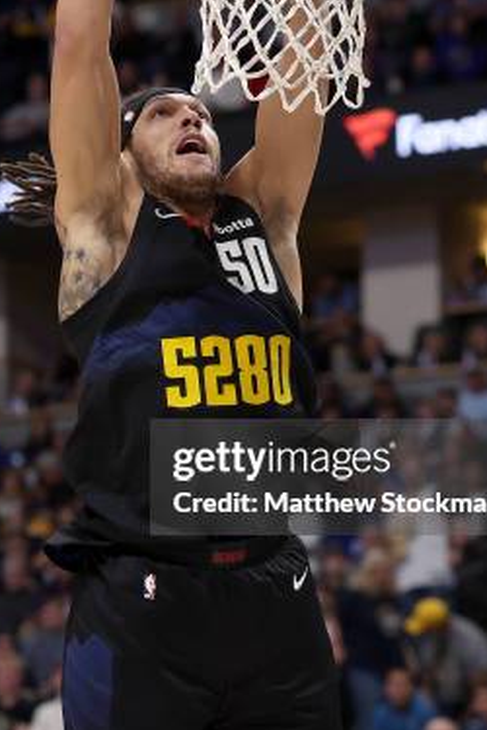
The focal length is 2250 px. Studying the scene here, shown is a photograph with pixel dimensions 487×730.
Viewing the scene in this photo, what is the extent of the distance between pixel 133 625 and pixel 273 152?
3.94 ft

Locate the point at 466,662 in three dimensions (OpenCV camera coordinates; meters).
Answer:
(1.11, 1.48, 11.25)

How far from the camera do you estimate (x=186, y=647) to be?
15.8 ft

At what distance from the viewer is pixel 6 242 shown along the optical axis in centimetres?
2097

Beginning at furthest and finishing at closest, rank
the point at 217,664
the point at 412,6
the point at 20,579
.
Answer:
the point at 412,6 → the point at 20,579 → the point at 217,664

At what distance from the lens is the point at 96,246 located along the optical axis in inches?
196

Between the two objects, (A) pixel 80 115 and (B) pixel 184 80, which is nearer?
(A) pixel 80 115

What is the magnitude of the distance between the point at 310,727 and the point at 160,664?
36 cm

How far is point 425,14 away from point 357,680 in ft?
26.3

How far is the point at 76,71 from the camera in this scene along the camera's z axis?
16.2ft

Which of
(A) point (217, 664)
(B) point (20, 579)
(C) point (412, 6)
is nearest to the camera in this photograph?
(A) point (217, 664)

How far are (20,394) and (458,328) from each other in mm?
3995

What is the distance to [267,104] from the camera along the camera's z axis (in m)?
5.37

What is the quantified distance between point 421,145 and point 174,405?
13.2 meters

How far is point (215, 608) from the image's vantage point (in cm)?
482

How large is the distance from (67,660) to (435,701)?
633 centimetres

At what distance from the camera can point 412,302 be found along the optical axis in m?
19.2

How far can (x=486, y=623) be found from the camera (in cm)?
1199

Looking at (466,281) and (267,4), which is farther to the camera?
(466,281)

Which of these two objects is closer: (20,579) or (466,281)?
(20,579)

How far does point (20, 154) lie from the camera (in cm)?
1907

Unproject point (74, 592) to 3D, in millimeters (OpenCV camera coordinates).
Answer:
(-371, 502, 4972)

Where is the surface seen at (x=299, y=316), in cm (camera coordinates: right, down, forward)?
(13, -11, 511)
